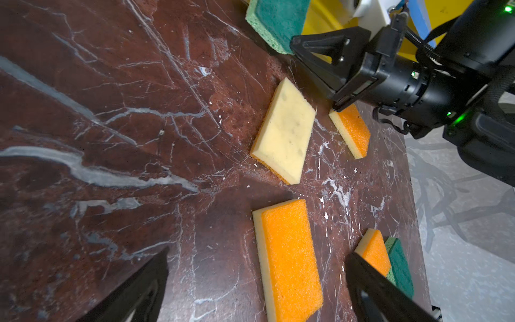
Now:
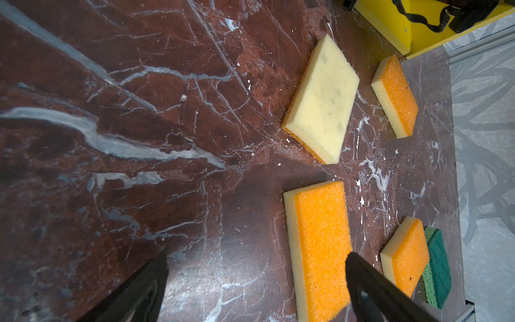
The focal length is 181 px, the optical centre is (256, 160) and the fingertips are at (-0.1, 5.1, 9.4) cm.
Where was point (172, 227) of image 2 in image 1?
[148, 247]
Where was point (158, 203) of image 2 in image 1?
[135, 226]
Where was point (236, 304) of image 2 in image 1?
[208, 319]
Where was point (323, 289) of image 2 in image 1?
[290, 299]
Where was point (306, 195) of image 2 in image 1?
[272, 212]
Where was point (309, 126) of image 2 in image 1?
[272, 153]
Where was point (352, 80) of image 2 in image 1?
[309, 113]
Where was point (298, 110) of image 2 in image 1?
[262, 140]
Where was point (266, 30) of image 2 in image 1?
[235, 74]
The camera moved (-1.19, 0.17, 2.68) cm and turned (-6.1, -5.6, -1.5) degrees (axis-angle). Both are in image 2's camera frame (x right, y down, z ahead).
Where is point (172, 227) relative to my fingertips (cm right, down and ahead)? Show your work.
Same point in image 1: (148, 247)
Lens distortion: small
With the camera's turn undone = (148, 247) rotated by (6.1, 5.6, 1.5) degrees = (173, 218)
Parallax in y = 218 - 227 = -9 px, too small to triangulate
Estimated depth ~ 12.2 cm
Right of the camera ~ -5.7 cm
Down from the camera ~ 4.2 cm
Offset = (right, down, depth) - fingertips = (-5.7, 4.2, 12.2) - (-0.1, 5.1, 9.4) = (-5.6, -0.9, 2.8) cm
Between the fingers? no
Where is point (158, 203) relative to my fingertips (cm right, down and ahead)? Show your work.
Same point in image 1: (135, 226)
Lens distortion: small
With the camera's turn undone = (135, 226) rotated by (6.1, 5.6, 1.5) degrees = (161, 199)
Parallax in y = 199 - 203 = -4 px, too small to triangulate
Estimated depth ~ 11.9 cm
Right of the camera = (x - centre x) * depth / focal length = (158 - 256) * 11.9 / 181 = -6.4 cm
Down from the camera = (y - centre y) * depth / focal length = (203 - 160) * 11.9 / 181 = 2.8 cm
Offset = (right, down, depth) - fingertips = (-6.4, 2.8, 11.9) - (-0.1, 5.1, 9.4) = (-6.3, -2.3, 2.5) cm
Between the fingers? no
